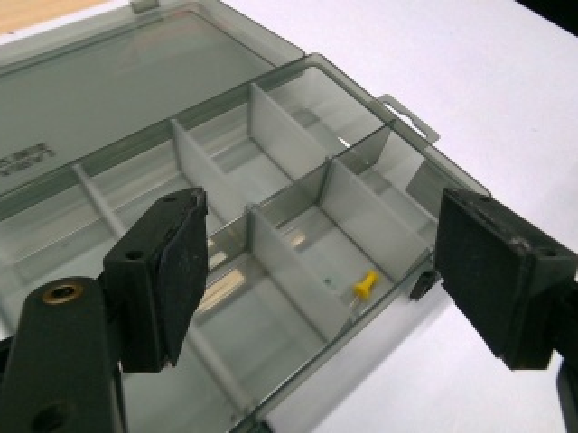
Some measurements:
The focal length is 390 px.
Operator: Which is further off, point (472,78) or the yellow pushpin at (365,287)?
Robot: point (472,78)
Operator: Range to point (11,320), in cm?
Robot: about 13.8 centimetres
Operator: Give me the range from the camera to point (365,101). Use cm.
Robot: about 21.9 centimetres
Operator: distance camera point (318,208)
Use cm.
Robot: about 22.0 centimetres
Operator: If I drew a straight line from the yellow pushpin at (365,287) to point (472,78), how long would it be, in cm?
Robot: about 21.1 centimetres
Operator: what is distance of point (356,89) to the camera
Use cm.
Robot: about 22.3 centimetres
